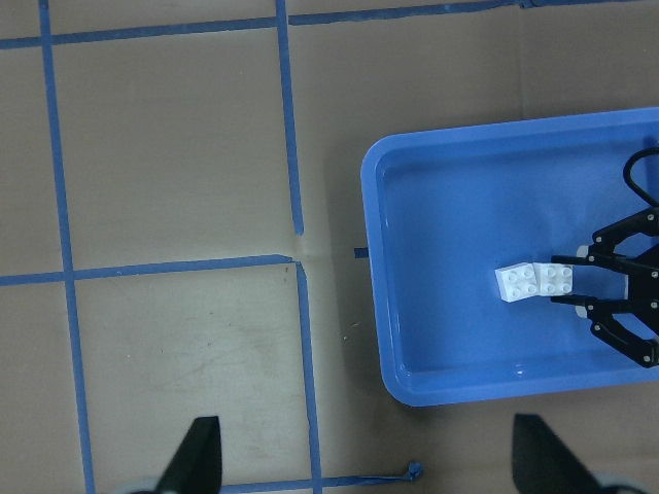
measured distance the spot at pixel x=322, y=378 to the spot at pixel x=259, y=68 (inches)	12.9
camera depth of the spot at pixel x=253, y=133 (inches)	19.3
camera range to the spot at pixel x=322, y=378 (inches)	19.7
